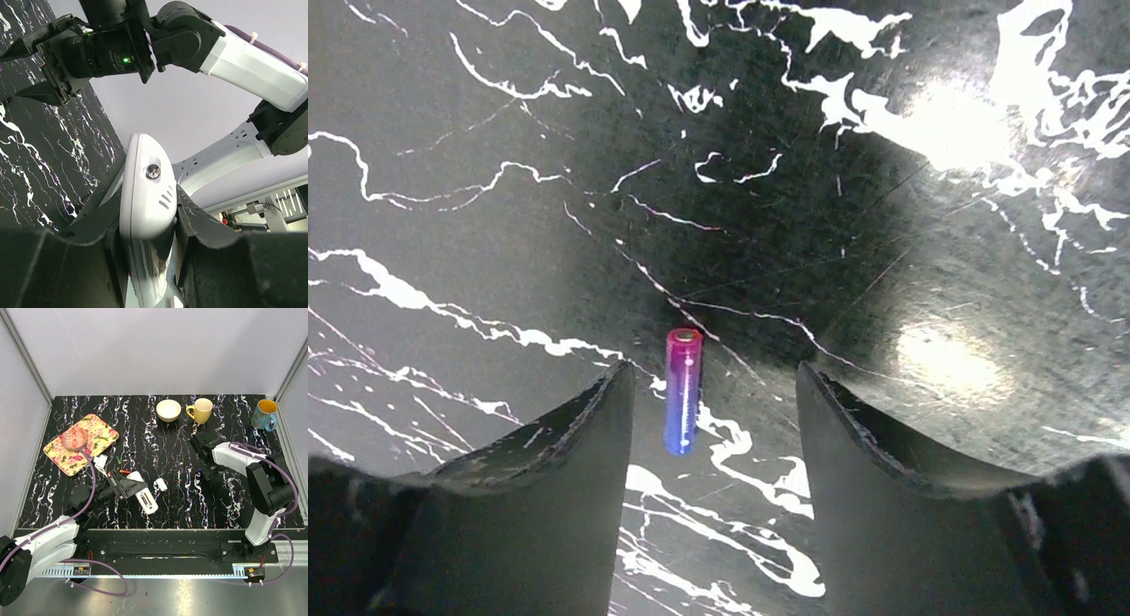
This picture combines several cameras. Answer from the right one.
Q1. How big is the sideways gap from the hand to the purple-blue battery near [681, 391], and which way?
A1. 1.1cm to the left

